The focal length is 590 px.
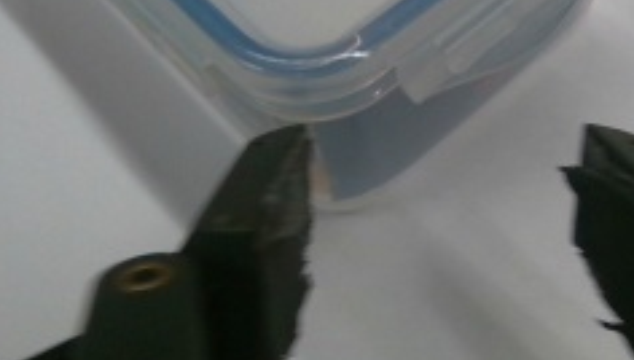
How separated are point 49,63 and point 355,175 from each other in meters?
0.111

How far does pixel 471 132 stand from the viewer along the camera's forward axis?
6.46 inches

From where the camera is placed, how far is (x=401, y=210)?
0.157 metres

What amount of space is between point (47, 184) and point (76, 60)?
44 millimetres

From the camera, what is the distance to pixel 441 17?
104 mm

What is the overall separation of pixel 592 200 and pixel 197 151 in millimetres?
117

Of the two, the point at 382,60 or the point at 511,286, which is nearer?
the point at 382,60

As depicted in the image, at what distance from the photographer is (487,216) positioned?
15.3cm

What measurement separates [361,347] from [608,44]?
11.8cm

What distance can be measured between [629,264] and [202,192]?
0.118 m

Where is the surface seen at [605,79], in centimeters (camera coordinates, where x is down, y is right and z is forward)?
(-3.0, 8.7, 16.5)

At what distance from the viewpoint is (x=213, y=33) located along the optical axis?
4.17 inches

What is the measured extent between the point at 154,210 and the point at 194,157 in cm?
1.9

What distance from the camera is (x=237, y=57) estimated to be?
0.103 metres

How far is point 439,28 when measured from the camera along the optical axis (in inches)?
4.13

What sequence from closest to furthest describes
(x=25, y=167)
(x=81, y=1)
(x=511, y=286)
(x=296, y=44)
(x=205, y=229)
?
(x=205, y=229), (x=296, y=44), (x=511, y=286), (x=25, y=167), (x=81, y=1)

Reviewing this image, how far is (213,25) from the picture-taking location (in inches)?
4.17

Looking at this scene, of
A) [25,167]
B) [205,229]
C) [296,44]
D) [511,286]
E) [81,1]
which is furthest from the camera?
[81,1]

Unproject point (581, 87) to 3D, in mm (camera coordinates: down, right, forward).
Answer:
(-28, 80, 166)

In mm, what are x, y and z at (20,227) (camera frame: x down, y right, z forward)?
(12, -80, 172)

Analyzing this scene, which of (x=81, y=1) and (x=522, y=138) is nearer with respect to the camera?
(x=522, y=138)

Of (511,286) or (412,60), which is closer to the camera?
(412,60)

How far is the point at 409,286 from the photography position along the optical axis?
148 mm
